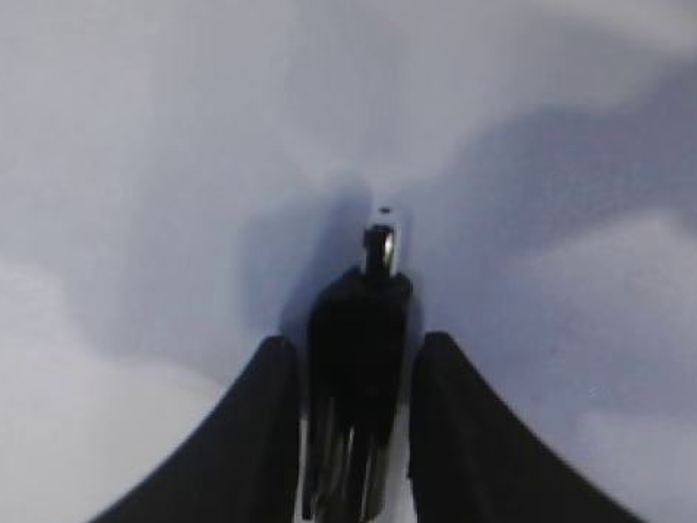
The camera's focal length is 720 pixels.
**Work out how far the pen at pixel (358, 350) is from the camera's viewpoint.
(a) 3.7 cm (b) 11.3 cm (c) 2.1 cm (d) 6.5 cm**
b

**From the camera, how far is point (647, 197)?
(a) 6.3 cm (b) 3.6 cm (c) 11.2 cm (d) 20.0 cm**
c

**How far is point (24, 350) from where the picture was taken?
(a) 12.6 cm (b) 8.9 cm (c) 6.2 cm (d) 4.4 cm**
a

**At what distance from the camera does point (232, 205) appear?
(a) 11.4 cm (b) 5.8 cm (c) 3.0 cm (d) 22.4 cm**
a

